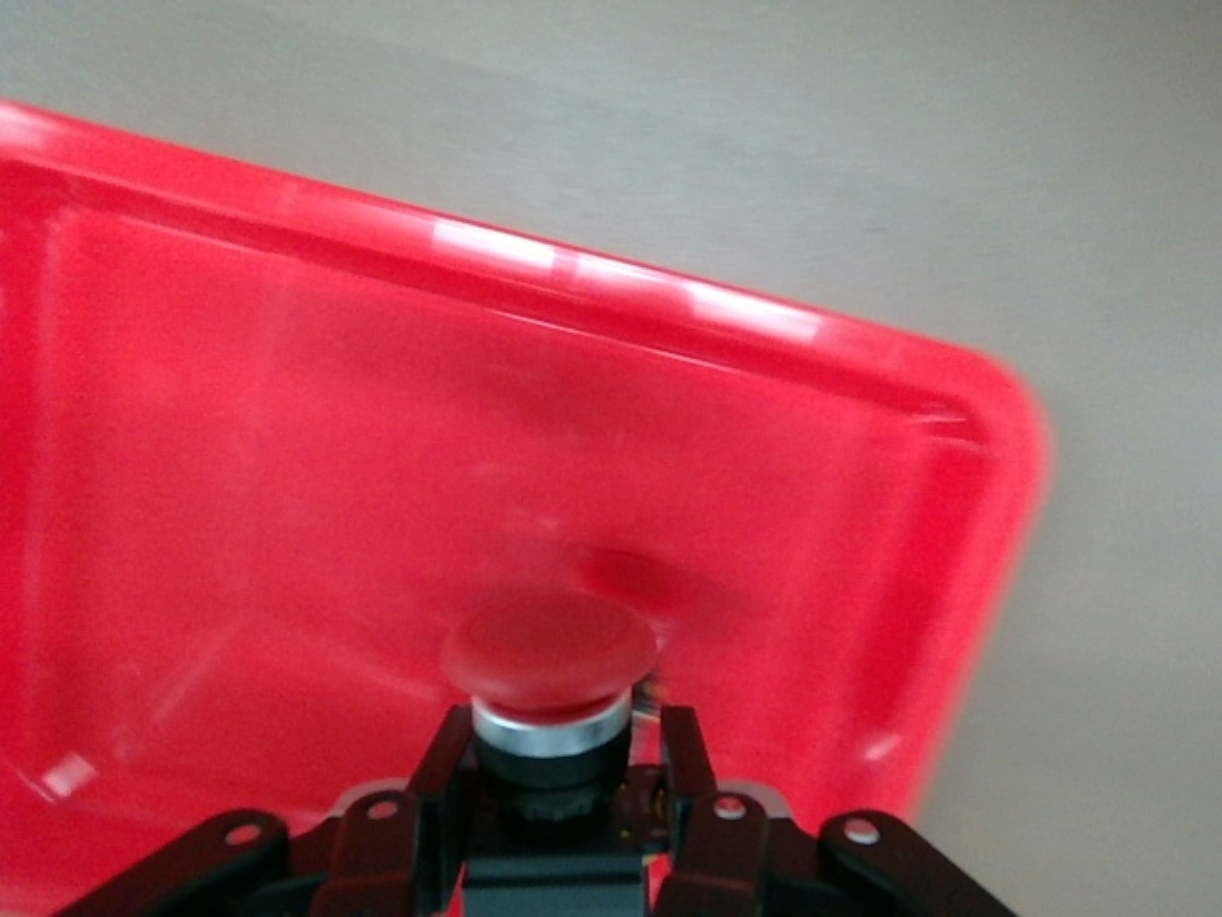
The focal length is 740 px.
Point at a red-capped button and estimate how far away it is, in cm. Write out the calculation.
Pixel: (531, 654)
Opposite edges: (442, 653), (655, 653)
Span in the image = 655 - 442 = 213 px
Actual span: about 3.9 cm
Depth = focal length * actual span / span in the image = 740 * 3.9 / 213 = 13.5 cm
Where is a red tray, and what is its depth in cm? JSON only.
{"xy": [312, 415], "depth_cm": 23.7}
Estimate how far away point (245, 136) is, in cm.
21.7
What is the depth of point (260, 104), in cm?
21.5
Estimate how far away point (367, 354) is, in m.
0.23
